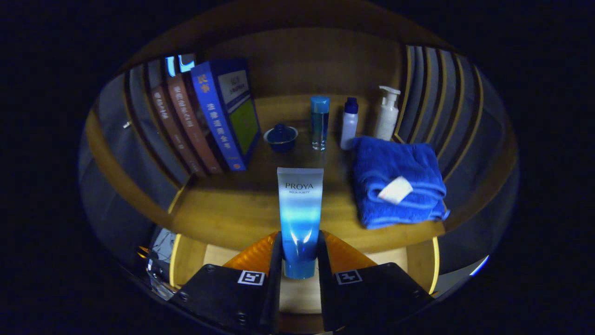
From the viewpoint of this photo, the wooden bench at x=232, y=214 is 24.6 cm away.
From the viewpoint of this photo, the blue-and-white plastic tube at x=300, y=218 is 11.5 cm away.
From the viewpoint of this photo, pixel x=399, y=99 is 30.8 cm away.
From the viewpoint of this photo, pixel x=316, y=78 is 30.2 cm away.
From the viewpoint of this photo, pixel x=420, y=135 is 26.2 cm away.
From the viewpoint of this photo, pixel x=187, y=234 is 21.0 cm away.
